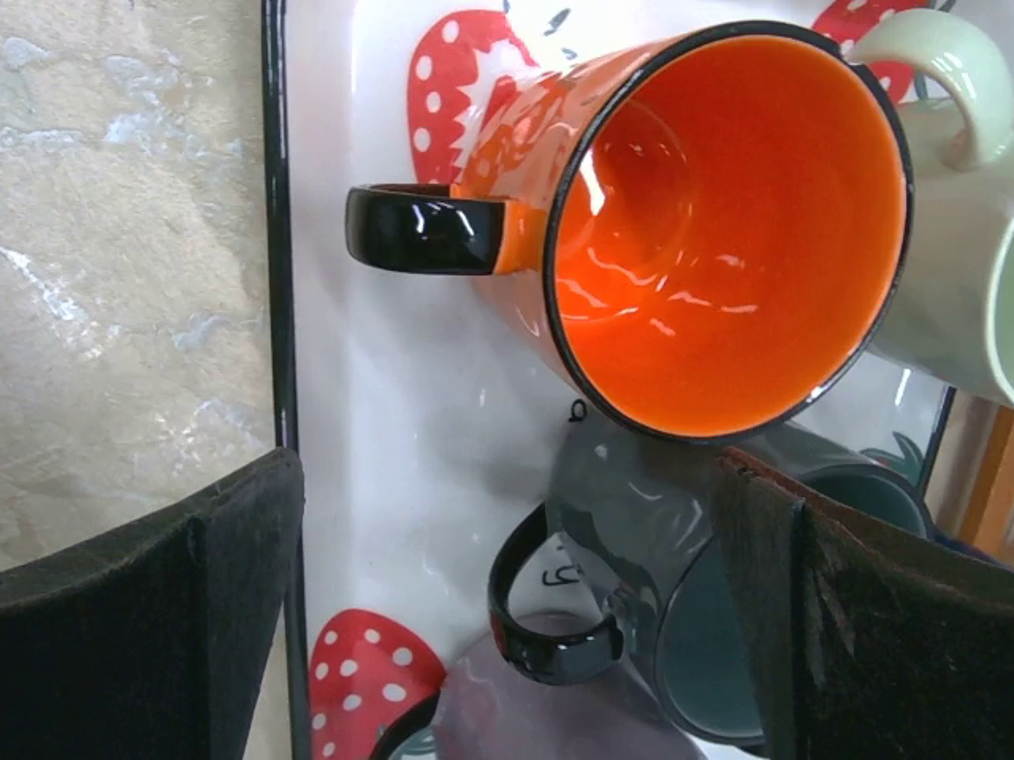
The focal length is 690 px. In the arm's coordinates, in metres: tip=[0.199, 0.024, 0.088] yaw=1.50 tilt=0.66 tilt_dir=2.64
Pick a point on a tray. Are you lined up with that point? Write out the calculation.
Tray: at (431, 402)
Going straight down, the gripper lands at: (431, 367)
Gap right in the image ≈ 0.000 m
Gap up in the image ≈ -0.012 m
Image right, in the arm's axes = (cos(yaw), sin(yaw)) = (cos(1.50), sin(1.50)) = (0.071, 0.997)
Image up, in the arm's axes = (-sin(yaw), cos(yaw)) = (-0.997, 0.071)
Move = gap right × image right + gap up × image up = 0.000 × (0.071, 0.997) + (-0.012) × (-0.997, 0.071) = (0.012, -0.001) m
Goal = tip + move = (0.199, 0.024) + (0.012, -0.001) = (0.211, 0.023) m
Length of the move = √(0.012² + (-0.001)²) = 0.012 m
Lined up (within 0.02 m)? 0.012 < 0.02, so yes
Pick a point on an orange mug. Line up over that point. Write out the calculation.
Orange mug: at (678, 197)
Going straight down, the gripper lands at: (431, 367)
Gap right in the image ≈ 0.073 m
Gap up in the image ≈ 0.053 m
Image right, in the arm's axes = (cos(yaw), sin(yaw)) = (cos(1.50), sin(1.50)) = (0.071, 0.997)
Image up, in the arm's axes = (-sin(yaw), cos(yaw)) = (-0.997, 0.071)
Move = gap right × image right + gap up × image up = 0.073 × (0.071, 0.997) + 0.053 × (-0.997, 0.071) = (-0.048, 0.077) m
Goal = tip + move = (0.199, 0.024) + (-0.048, 0.077) = (0.151, 0.101) m
Length of the move = √((-0.048)² + 0.077²) = 0.091 m
Lined up before the move (within 0.02 m)? 0.091 ≥ 0.02, so no
